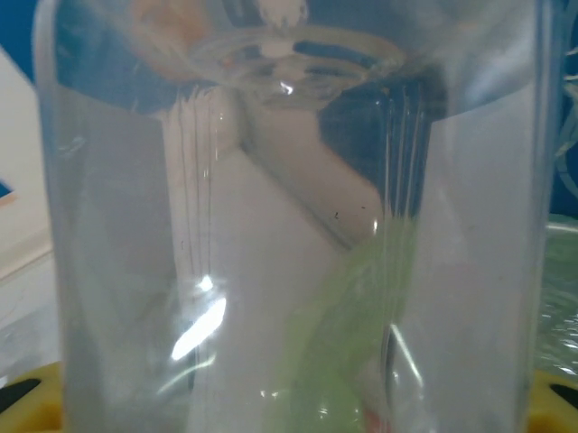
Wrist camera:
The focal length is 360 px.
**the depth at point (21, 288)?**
59.4 cm.

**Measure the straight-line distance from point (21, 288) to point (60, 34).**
41.3 cm.

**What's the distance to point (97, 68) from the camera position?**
47.2 cm.

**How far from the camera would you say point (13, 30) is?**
43.0 cm.

